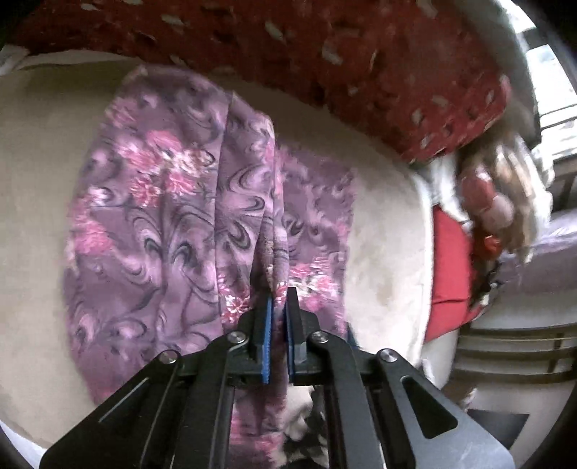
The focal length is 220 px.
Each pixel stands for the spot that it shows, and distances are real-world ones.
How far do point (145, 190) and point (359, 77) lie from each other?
289 millimetres

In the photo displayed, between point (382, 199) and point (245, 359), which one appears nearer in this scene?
point (245, 359)

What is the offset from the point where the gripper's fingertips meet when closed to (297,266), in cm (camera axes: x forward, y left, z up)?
(5.2, -1.4, 1.0)

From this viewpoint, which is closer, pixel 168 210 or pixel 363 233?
pixel 168 210

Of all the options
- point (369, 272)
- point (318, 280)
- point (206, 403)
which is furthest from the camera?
point (369, 272)

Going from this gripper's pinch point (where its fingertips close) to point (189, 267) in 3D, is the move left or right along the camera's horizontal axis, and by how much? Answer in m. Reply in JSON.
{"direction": "left", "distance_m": 0.051}

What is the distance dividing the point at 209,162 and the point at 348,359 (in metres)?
0.13

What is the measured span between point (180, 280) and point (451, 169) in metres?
0.72

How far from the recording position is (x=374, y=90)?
0.817 feet

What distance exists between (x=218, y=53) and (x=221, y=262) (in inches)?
10.31

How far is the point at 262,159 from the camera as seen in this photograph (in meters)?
0.13

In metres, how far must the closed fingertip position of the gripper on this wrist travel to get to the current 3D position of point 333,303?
0.09

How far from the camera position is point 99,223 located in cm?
9.7

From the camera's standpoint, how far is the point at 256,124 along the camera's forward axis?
13.9 centimetres

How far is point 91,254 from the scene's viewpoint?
0.296 ft

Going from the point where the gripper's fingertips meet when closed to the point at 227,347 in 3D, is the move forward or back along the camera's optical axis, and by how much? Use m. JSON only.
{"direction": "back", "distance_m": 0.060}

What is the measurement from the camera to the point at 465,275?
48.5cm

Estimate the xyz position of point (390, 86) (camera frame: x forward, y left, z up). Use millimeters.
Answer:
(235, -154, 210)

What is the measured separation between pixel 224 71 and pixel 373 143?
0.24 metres

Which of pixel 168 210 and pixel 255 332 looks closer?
pixel 255 332

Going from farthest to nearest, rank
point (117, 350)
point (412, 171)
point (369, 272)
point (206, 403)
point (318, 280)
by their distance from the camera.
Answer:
1. point (412, 171)
2. point (369, 272)
3. point (318, 280)
4. point (117, 350)
5. point (206, 403)

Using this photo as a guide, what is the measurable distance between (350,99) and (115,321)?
36.7cm

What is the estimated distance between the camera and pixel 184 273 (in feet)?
0.38

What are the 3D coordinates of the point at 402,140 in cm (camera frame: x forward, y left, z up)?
(34.6, -22.8, 17.9)

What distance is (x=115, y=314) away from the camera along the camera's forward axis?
94 mm

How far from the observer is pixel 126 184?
0.11m

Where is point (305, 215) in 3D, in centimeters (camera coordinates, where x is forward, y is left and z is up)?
(18.9, -2.1, 1.8)
